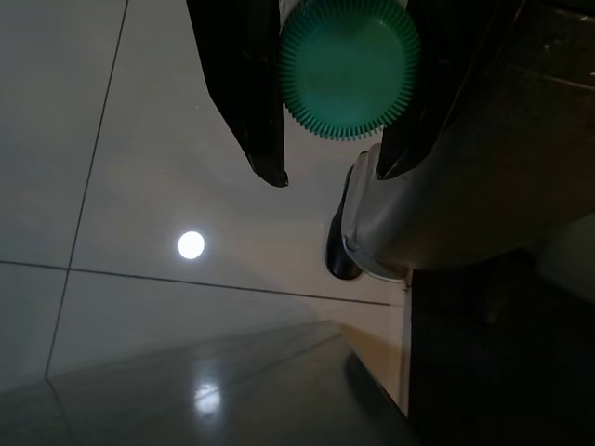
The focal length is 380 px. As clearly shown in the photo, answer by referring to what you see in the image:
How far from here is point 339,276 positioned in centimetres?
62.0

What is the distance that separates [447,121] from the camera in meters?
0.086

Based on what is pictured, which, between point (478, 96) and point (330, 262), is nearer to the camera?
point (478, 96)

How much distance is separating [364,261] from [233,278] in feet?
1.086

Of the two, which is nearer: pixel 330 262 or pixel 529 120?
pixel 529 120

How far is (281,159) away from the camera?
0.099 meters

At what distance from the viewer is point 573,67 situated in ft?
0.286

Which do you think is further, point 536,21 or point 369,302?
point 369,302

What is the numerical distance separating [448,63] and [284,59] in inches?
1.27

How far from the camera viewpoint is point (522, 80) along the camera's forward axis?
0.092 m

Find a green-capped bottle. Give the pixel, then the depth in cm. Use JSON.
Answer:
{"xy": [350, 70], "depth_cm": 7.9}

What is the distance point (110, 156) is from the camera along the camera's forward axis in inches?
24.47

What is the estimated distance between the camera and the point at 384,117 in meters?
0.085

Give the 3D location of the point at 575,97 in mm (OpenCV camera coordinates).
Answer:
(71, -31, 96)

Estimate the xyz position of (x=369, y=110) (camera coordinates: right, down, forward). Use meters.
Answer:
(0.016, -0.024, 0.084)

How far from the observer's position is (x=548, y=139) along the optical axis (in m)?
0.110

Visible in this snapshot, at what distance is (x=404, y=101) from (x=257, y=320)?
581 mm
